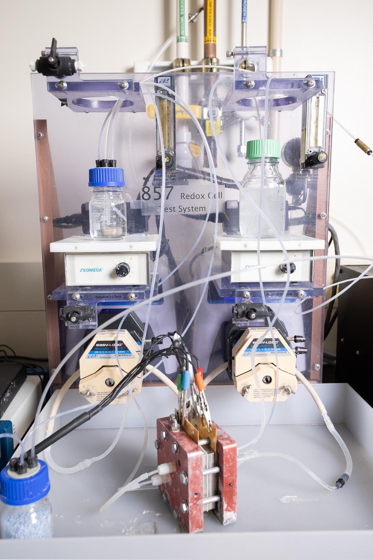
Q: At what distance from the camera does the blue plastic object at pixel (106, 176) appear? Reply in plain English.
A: Depth: 76.8 centimetres.
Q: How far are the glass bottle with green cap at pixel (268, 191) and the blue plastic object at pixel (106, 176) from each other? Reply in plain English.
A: 25.7 centimetres or so.
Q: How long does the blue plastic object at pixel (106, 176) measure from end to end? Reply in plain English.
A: About 5.1 centimetres.
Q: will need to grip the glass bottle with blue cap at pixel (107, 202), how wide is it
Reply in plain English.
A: Looks like 5.6 centimetres.
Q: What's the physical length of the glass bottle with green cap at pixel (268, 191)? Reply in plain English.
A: Somewhere around 15.5 centimetres.
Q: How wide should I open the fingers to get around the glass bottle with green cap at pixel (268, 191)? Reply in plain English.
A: Approximately 7.1 centimetres.
